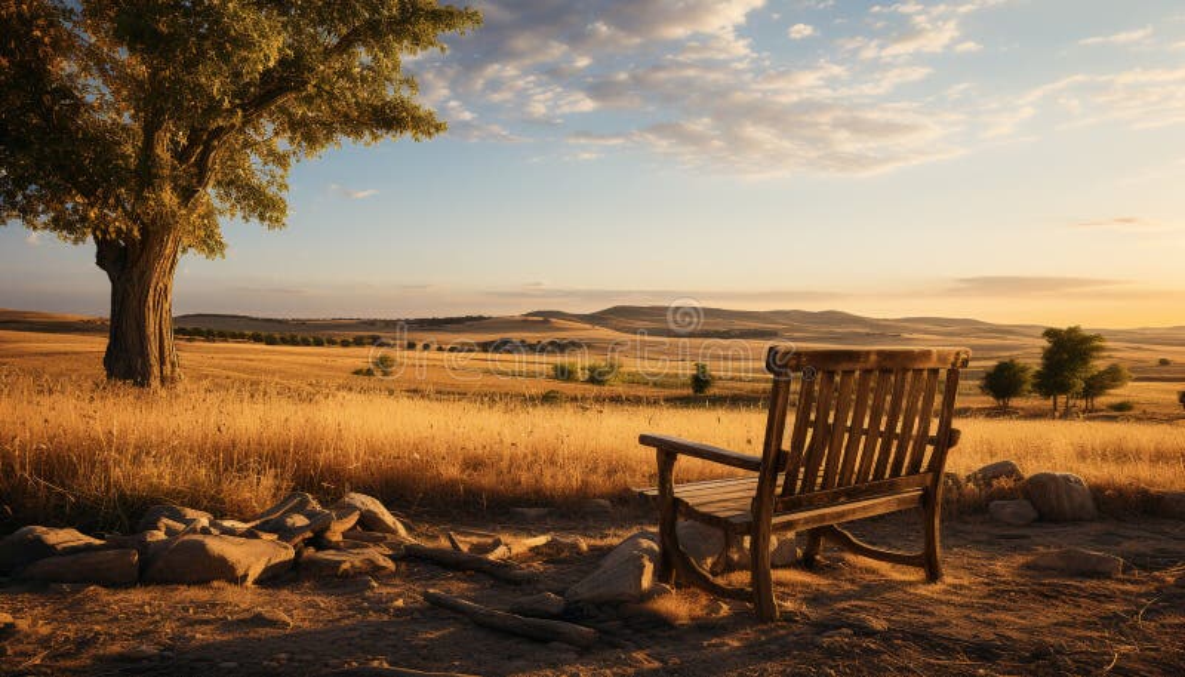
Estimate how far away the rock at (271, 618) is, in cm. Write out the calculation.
Opposite edges: (244, 618), (294, 623)
Actual size ~ 26.3 cm
Size in the image = sqrt((294 - 244)**2 + (623 - 618)**2) = 50 px
Focal length ~ 740 px
Depth = focal length * actual size / size in the image = 740 * 26.3 / 50 = 389.2 cm
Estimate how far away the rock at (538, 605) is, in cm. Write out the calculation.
Opposite edges: (511, 605), (566, 605)
Actual size ~ 30.3 cm
Size in the image = 566 - 511 = 55 px
Depth = focal length * actual size / size in the image = 740 * 30.3 / 55 = 407.7 cm
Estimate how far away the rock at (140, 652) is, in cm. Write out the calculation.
Opposite edges: (122, 653), (160, 653)
Actual size ~ 17.7 cm
Size in the image = 160 - 122 = 38 px
Depth = focal length * actual size / size in the image = 740 * 17.7 / 38 = 344.7 cm
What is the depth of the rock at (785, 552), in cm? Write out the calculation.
Opposite edges: (786, 533), (786, 567)
Actual size ~ 24.4 cm
Size in the image = 567 - 533 = 34 px
Depth = focal length * actual size / size in the image = 740 * 24.4 / 34 = 531.1 cm
